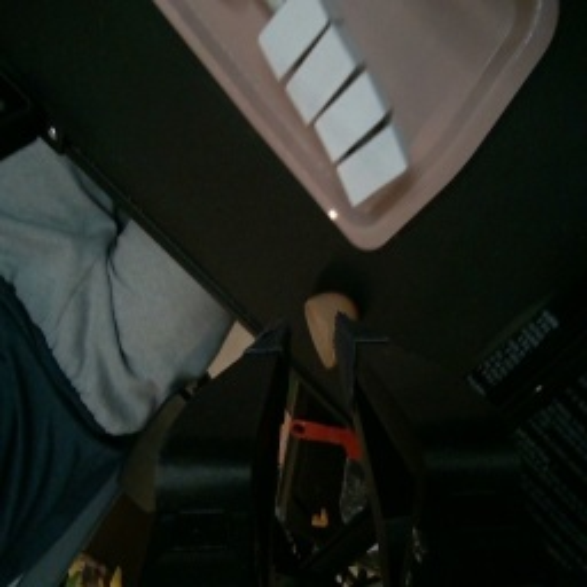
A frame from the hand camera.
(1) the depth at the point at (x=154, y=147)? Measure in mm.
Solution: 314mm
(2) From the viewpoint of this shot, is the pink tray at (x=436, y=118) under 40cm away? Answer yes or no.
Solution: yes
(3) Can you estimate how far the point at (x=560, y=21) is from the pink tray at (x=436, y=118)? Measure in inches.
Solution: 2.8in
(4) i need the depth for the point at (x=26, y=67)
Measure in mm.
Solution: 333mm
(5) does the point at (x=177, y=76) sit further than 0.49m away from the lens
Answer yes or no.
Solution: no
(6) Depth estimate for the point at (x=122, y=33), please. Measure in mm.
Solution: 291mm
